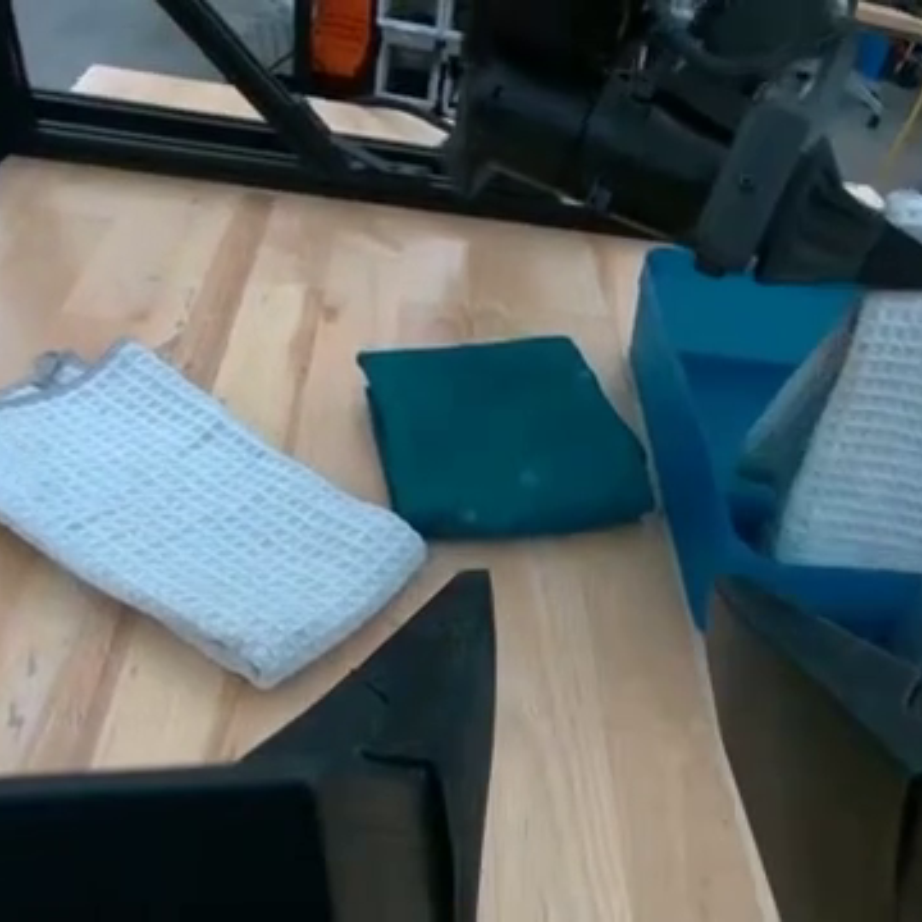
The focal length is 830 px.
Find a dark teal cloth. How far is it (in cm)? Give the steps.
Position in the image: (510, 449)
Endpoints: (379, 450), (630, 429)
Apparent span = sqrt((630 - 379)**2 + (450 - 429)**2) = 252 px
Real span ~ 12.7 cm
Distance = focal length * real span / apparent span = 830 * 12.7 / 252 = 41.8 cm
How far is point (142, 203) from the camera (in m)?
0.562
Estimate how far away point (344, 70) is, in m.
2.245
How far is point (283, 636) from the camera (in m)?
0.314
